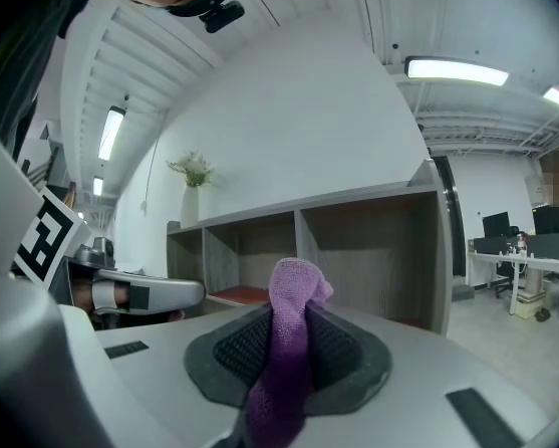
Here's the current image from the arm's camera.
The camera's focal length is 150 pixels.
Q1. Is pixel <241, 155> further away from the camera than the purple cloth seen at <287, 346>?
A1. Yes.

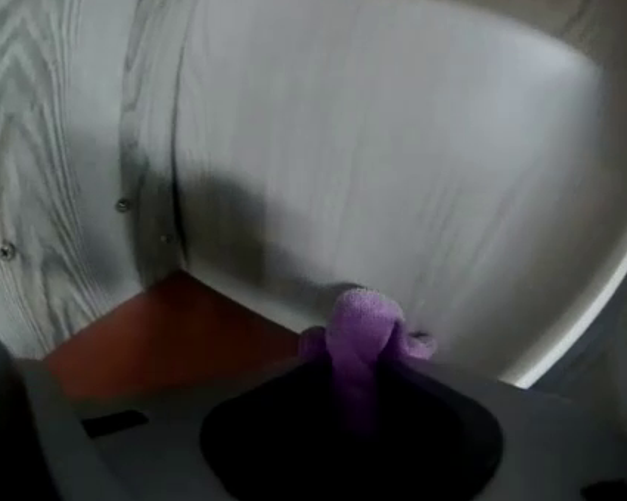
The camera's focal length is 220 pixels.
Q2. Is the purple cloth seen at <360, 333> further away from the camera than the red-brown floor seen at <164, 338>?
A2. No.

